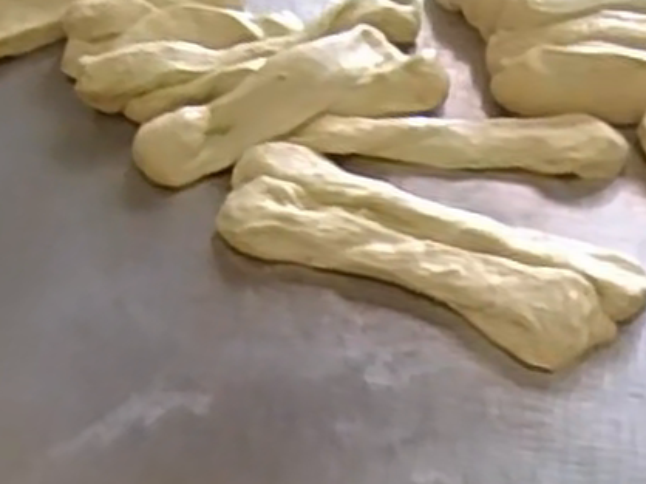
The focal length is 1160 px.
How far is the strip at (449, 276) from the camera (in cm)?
53.3
